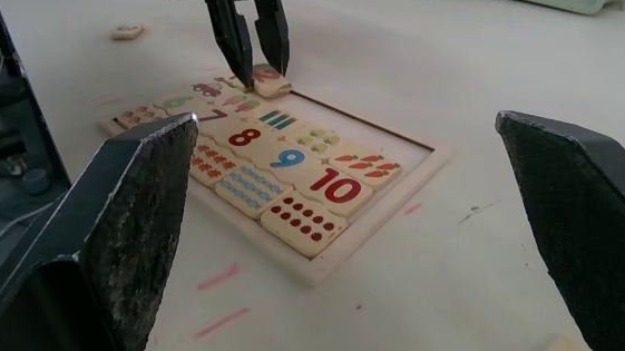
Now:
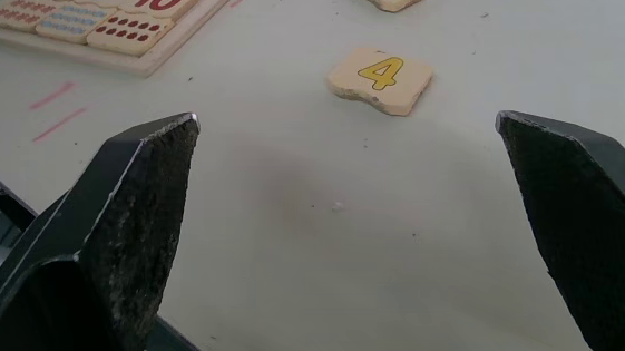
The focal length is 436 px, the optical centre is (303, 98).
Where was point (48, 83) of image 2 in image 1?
[218, 258]
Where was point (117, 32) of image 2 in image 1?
[291, 220]
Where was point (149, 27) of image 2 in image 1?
[324, 223]
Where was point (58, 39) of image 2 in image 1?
[233, 206]
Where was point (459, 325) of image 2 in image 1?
out of view
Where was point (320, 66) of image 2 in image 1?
[508, 343]
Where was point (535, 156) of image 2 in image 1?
on the gripper
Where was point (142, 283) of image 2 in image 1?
on the gripper
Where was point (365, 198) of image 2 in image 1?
out of view
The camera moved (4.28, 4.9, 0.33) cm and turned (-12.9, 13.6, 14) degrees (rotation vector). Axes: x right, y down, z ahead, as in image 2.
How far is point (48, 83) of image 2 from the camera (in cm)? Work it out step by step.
In image 1: (218, 258)
Lens distortion: small
With the camera's turn undone = (218, 258) rotated by (12.9, -13.6, -14) degrees = (144, 189)
Disparity in y = 189 - 83 = 106 px
Pixels from centre = 189 - 98 = 91 px
Depth = (focal length × move down - pixels from centre × move ahead) / disparity = (436 × 4.9 - 91 × 0.33) / 106 = (2136.4 - 30.03) / 106 = 2106.37 / 106 = 19.9 cm
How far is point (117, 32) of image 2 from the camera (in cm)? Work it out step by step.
In image 1: (291, 220)
Lens distortion: small
With the camera's turn undone = (291, 220) rotated by (12.9, -13.6, -14) degrees = (206, 133)
Disparity in y = 133 - 32 = 101 px
Pixels from centre = 133 - 98 = 35 px
Depth = (focal length × move down - pixels from centre × move ahead) / disparity = (436 × 4.9 - 35 × 0.33) / 101 = (2136.4 - 11.55) / 101 = 2124.85 / 101 = 21.0 cm
